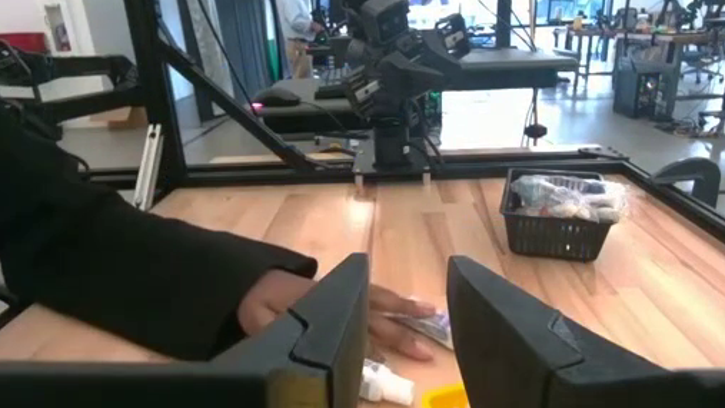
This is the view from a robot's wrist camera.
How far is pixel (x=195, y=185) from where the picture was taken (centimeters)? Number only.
76.8
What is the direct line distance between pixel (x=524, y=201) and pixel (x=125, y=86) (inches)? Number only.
24.5
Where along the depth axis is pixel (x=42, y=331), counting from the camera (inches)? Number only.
16.5
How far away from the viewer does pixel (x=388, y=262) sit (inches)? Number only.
19.8
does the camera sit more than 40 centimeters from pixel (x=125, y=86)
Yes
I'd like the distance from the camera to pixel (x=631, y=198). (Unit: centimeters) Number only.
63.1
